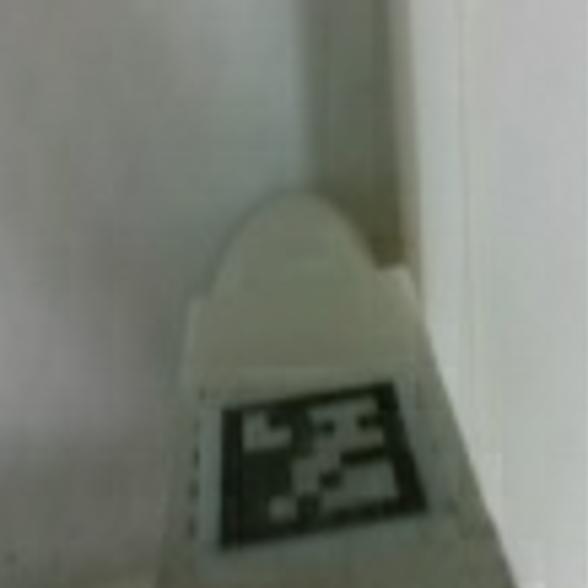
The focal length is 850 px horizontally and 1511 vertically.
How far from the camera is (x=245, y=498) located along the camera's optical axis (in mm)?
87

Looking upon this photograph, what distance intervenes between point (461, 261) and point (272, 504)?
0.166 feet

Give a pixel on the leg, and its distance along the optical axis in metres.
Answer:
[331,531], 0.081 metres

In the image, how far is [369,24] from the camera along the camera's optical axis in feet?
0.475

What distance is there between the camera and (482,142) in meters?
0.123

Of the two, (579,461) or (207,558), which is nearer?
(207,558)

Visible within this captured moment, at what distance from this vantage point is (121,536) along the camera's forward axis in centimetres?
15.8

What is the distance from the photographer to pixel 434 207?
0.124 m

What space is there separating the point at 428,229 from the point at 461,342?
0.038 feet

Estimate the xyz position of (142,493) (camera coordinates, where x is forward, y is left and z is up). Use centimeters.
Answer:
(15.7, 2.7, -2.0)

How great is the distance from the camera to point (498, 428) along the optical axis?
130 millimetres

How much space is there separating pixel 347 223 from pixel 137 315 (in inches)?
1.50

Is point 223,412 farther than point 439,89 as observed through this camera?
No

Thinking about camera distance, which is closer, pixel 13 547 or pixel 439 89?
pixel 439 89

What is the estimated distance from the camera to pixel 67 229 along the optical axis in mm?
148

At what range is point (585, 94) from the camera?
122 mm

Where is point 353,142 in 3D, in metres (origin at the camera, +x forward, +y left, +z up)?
(0.148, -0.010, 0.015)
